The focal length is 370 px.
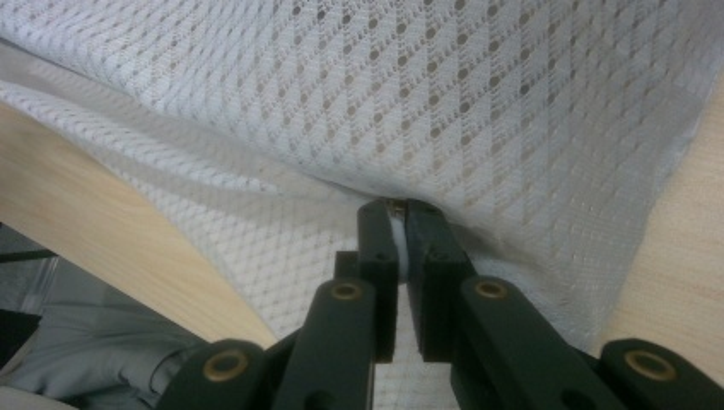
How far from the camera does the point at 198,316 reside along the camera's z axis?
0.203 metres

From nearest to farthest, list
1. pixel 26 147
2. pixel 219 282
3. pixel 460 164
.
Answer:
1. pixel 460 164
2. pixel 219 282
3. pixel 26 147

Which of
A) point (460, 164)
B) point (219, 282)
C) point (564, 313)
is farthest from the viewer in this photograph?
point (219, 282)

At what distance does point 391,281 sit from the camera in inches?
3.07

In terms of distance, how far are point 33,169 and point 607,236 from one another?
1.208ft

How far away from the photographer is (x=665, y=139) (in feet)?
0.440

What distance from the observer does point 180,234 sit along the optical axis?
218 mm

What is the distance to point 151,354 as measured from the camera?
0.822 ft

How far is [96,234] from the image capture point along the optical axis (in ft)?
0.796

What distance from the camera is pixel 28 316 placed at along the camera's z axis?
40.9cm

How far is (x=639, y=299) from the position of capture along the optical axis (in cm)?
13.8

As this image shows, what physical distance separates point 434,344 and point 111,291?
0.304 meters

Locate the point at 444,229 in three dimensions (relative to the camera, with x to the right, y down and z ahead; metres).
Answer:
(0.020, 0.005, 0.087)

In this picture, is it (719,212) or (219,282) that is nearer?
(719,212)

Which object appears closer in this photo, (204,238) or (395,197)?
(395,197)

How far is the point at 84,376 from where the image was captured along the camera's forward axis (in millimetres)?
250

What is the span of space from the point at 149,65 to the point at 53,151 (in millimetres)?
178

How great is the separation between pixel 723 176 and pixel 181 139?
8.73 inches

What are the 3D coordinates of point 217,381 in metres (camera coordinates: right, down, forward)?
(-0.021, 0.025, 0.053)

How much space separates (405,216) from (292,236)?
66mm

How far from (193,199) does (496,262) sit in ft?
0.434

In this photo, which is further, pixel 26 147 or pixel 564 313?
pixel 26 147

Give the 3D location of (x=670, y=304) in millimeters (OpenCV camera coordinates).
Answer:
(113, 36, 134)
